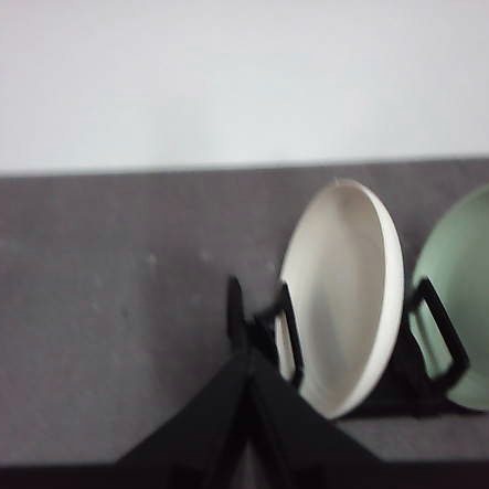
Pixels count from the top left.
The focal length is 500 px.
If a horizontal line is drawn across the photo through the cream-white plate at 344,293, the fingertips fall below it.
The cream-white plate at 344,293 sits 331 millimetres from the gripper's fingertips.
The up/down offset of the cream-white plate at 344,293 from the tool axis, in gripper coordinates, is 107 millimetres down.
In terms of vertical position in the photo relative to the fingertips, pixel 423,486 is further down.
